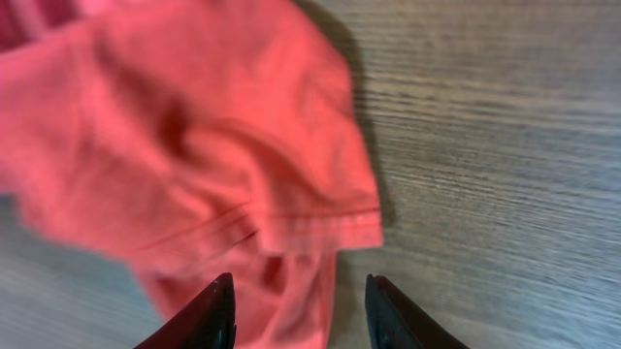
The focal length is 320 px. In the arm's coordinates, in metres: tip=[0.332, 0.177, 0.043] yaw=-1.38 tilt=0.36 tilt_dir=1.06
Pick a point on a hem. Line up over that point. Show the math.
Hem: at (320, 228)
Spot straight below the gripper: (331, 242)
Gap right in the image ~ -0.005 m
Gap up in the image ~ 0.006 m
Image right, in the arm's axes = (cos(yaw), sin(yaw)) = (cos(-1.38), sin(-1.38)) = (0.190, -0.982)
Image up, in the arm's axes = (-sin(yaw), cos(yaw)) = (0.982, 0.190)
Move = gap right * image right + gap up * image up = -0.005 * (0.190, -0.982) + 0.006 * (0.982, 0.190) = (0.005, 0.006) m
New position = tip + move = (0.332, 0.177) + (0.005, 0.006) = (0.337, 0.183) m
Distance to move = sqrt(0.005**2 + 0.006**2) = 0.008 m
Lined up to begin with (within 0.02 m)? 0.008 < 0.02, so yes
